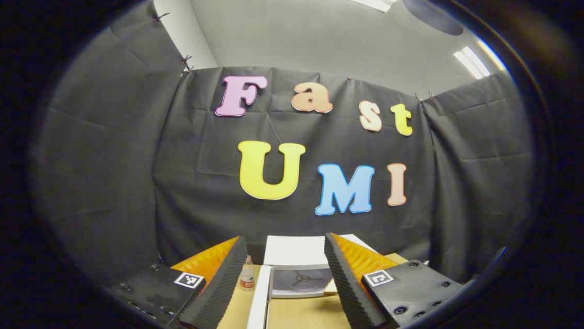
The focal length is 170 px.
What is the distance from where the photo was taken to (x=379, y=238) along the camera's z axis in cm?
87.5

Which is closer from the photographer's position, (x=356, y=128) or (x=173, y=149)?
(x=173, y=149)

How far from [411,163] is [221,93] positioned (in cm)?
141.1

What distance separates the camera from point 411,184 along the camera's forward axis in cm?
96.3

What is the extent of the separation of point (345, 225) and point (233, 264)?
894 mm

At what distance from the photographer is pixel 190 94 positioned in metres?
0.818

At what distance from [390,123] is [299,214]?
37.36 inches

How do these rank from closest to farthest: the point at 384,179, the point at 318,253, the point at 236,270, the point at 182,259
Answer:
the point at 236,270, the point at 318,253, the point at 182,259, the point at 384,179

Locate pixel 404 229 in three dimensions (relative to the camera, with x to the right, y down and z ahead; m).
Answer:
(0.804, 0.518, 0.893)

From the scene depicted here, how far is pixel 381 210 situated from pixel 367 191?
0.185 m

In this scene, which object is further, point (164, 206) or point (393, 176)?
point (393, 176)

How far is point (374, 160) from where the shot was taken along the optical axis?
95.3cm

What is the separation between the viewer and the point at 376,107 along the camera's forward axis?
3.338ft

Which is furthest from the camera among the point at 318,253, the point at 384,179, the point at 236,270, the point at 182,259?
the point at 384,179

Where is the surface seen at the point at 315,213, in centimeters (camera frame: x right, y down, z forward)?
(12.9, 29.6, 84.3)

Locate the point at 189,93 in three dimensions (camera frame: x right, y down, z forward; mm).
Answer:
(-647, -518, 819)

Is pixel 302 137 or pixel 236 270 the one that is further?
pixel 302 137

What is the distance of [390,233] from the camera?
2.910ft

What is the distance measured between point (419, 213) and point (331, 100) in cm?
112.1

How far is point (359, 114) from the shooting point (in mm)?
992

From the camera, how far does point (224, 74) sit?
895 mm

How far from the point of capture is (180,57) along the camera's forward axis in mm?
738

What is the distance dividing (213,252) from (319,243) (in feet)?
2.090
